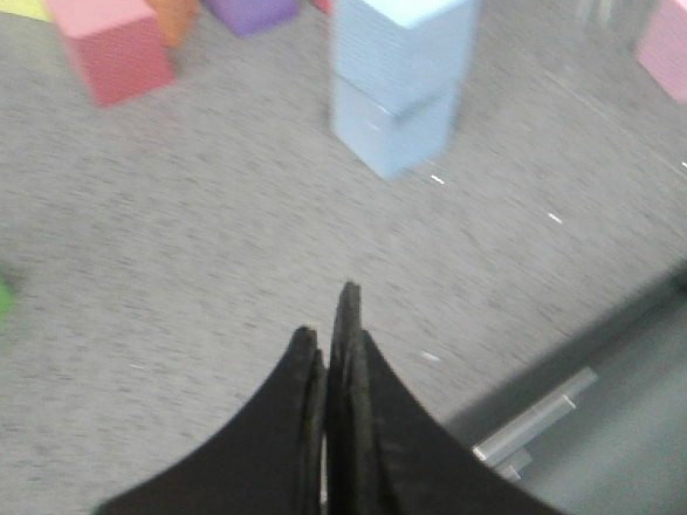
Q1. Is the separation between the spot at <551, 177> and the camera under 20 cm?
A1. no

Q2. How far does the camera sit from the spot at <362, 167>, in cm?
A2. roughly 40.2 cm

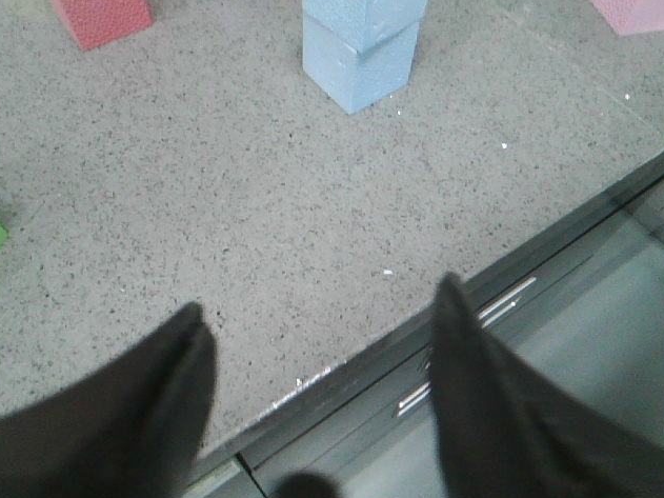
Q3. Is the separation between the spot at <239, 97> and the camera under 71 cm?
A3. yes

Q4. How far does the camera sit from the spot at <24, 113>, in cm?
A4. roughly 37.4 cm

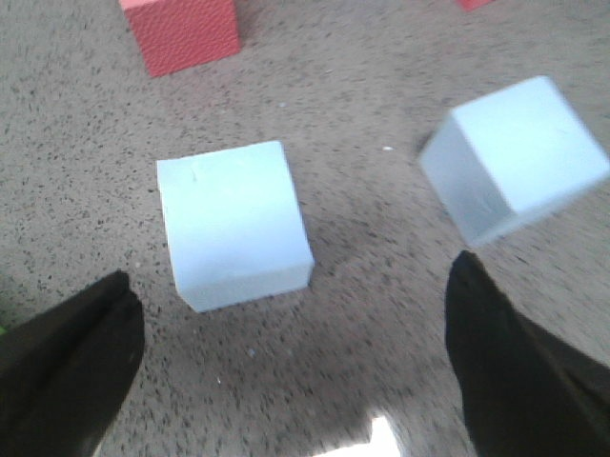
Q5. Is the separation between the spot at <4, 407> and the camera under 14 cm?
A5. yes

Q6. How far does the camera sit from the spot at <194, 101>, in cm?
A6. roughly 29.2 cm

